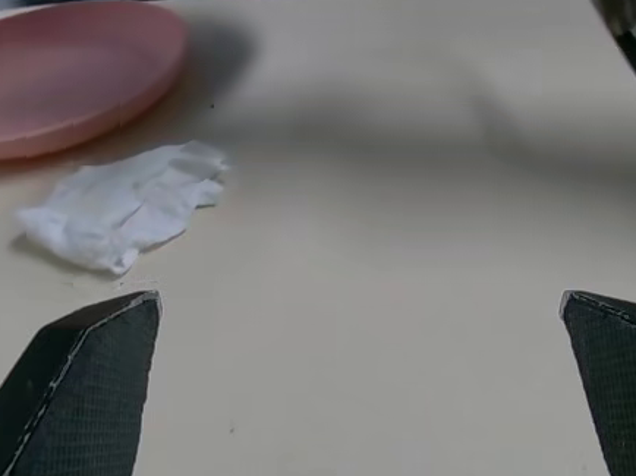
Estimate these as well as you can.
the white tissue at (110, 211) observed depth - 28.3 cm
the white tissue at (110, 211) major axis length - 9.6 cm
